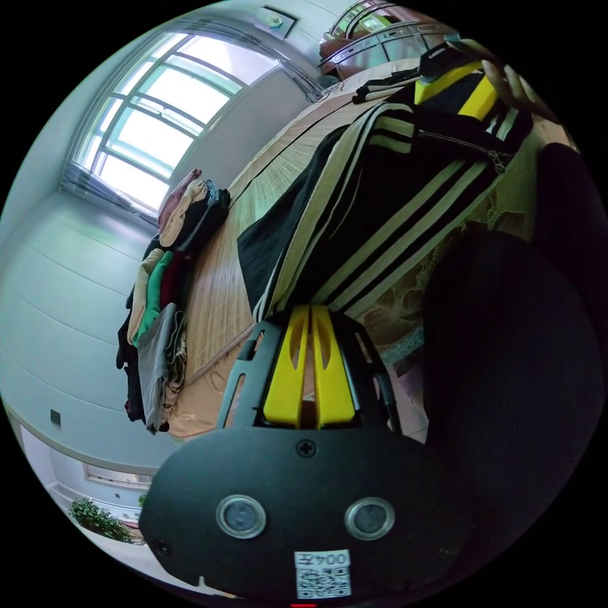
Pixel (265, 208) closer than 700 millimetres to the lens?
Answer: yep
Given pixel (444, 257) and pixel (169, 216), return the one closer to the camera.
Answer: pixel (444, 257)
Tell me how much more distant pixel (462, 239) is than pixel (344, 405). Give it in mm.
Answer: 75 millimetres
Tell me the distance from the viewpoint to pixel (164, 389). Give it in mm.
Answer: 357 millimetres
